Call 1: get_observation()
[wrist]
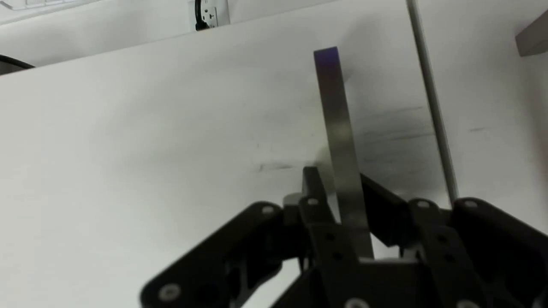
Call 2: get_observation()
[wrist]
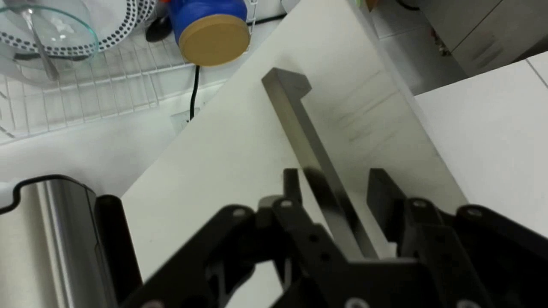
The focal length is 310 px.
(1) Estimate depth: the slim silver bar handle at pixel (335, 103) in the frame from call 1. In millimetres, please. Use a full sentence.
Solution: The camera is separated from the slim silver bar handle at pixel (335, 103) in the frame from call 1 by 153mm.
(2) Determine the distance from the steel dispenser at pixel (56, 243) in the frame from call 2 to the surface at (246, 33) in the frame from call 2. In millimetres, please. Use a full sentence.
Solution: The distance from the steel dispenser at pixel (56, 243) in the frame from call 2 to the surface at (246, 33) in the frame from call 2 is 522mm.
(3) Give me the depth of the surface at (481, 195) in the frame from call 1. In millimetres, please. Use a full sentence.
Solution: The z-distance from the camera to the surface at (481, 195) in the frame from call 1 is 172mm.
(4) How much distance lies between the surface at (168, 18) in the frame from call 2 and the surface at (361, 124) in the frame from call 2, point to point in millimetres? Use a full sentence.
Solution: The estimated distance from the surface at (361, 124) in the frame from call 2 to the surface at (168, 18) in the frame from call 2 is 663mm.
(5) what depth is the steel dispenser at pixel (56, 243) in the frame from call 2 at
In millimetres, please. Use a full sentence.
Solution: Seen from the camera, the steel dispenser at pixel (56, 243) in the frame from call 2 lies at a depth of 488mm.
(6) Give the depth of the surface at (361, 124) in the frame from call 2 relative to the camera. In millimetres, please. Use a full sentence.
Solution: Relative to the camera, the surface at (361, 124) in the frame from call 2 sits at a depth of 180mm.
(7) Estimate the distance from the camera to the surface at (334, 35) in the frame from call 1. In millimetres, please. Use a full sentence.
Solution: The picture puts the surface at (334, 35) in the frame from call 1 at a depth of 193mm.
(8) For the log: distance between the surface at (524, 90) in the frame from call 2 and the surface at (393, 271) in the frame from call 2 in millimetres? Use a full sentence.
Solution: Measured in 3D, the distance from the surface at (524, 90) in the frame from call 2 to the surface at (393, 271) in the frame from call 2 is 594mm.
